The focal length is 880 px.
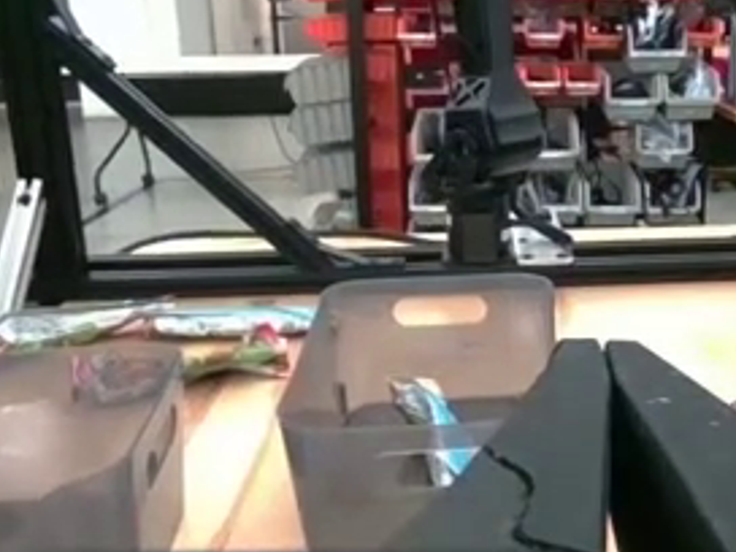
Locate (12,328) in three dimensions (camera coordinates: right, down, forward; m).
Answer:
(-0.255, 0.037, 0.697)

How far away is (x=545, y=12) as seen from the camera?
7.453 feet

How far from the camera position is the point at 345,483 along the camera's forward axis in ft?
1.244

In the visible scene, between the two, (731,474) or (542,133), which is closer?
(731,474)

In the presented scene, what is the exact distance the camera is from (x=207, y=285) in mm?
794

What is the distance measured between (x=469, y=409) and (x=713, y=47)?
6.750 ft

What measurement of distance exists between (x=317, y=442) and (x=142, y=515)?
8.5 cm

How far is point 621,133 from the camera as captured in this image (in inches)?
92.34

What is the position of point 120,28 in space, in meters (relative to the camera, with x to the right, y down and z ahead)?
(-1.302, -1.339, 4.923)

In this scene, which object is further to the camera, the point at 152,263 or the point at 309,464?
the point at 152,263

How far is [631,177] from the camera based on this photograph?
93.83 inches

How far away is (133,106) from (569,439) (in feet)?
2.376

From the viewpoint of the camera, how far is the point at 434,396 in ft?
1.744

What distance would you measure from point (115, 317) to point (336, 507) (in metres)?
0.385

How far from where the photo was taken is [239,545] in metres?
0.442

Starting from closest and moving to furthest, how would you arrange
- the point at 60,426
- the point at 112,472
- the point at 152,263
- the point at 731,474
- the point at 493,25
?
the point at 731,474, the point at 112,472, the point at 60,426, the point at 493,25, the point at 152,263

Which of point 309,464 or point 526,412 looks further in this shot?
point 309,464

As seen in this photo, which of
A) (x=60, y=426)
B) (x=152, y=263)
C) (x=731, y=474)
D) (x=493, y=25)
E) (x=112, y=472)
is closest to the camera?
(x=731, y=474)

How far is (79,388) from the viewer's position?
54.1 cm

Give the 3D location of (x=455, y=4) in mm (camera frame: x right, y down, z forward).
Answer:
(73, -223, 705)

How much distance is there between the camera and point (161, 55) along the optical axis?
492.2 centimetres

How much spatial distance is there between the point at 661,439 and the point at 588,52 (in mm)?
2366

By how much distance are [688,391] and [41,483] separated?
0.479 meters
